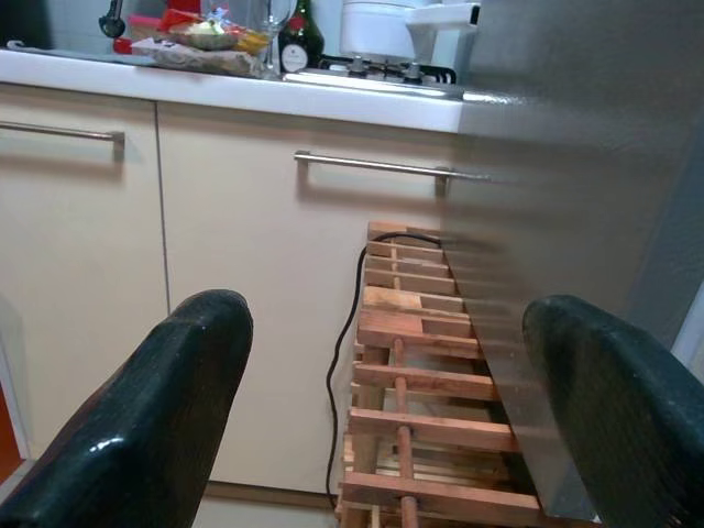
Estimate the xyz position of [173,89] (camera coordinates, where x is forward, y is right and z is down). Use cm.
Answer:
(54.3, -22.4, -21.7)

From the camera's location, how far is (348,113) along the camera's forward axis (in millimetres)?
546

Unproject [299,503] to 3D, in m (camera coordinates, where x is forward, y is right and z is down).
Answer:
(0.883, -0.112, 0.470)

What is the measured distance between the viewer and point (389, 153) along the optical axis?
22.62 inches

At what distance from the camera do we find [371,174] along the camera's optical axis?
1.924 ft

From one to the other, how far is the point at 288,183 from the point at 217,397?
535 millimetres

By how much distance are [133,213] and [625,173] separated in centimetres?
61.9

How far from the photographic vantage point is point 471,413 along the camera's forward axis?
0.999ft

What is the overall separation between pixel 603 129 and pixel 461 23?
0.597 meters

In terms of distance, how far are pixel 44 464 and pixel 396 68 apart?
75.1 cm

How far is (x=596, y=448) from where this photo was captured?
0.074m

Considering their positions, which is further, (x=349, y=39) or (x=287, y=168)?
(x=349, y=39)

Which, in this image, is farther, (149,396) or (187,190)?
(187,190)

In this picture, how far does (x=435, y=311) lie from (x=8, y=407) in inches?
32.71

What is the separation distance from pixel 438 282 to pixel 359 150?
0.714 feet

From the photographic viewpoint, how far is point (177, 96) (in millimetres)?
547

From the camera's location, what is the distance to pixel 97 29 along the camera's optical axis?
3.339ft

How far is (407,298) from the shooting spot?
401 mm

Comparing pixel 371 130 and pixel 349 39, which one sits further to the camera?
pixel 349 39

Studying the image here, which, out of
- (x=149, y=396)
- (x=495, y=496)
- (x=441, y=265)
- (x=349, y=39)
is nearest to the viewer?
(x=149, y=396)

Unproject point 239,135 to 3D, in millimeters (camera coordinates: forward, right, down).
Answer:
(574, -151, -168)

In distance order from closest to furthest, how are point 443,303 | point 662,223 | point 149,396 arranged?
point 149,396 → point 662,223 → point 443,303

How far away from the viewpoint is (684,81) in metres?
0.149
